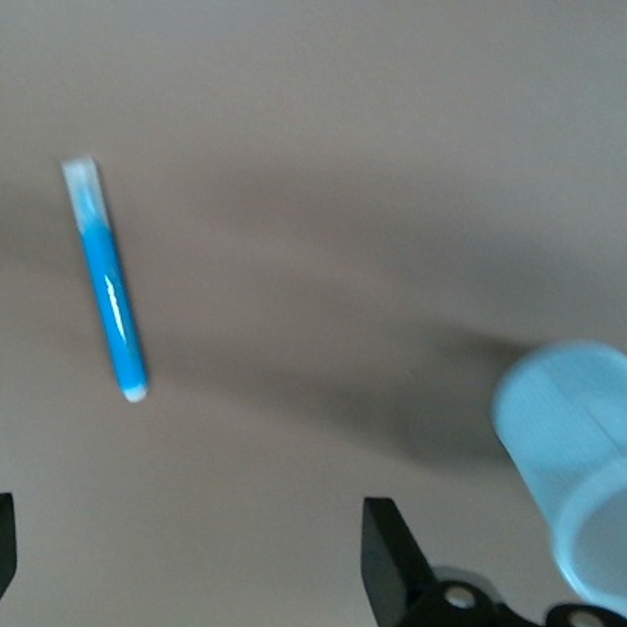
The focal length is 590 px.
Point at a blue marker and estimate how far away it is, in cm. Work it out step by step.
Pixel: (107, 278)
Opposite edges: (77, 158), (140, 401)
Apparent size = sqrt((140 - 77)^2 + (401 - 158)^2) = 251 px
Physical size ≈ 13.8 cm
Depth = focal length * physical size / apparent size = 590 * 13.8 / 251 = 32.4 cm
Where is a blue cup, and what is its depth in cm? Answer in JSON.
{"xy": [620, 485], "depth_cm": 23.5}
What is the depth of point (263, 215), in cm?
29.7
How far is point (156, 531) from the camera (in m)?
0.381
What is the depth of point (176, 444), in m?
0.354
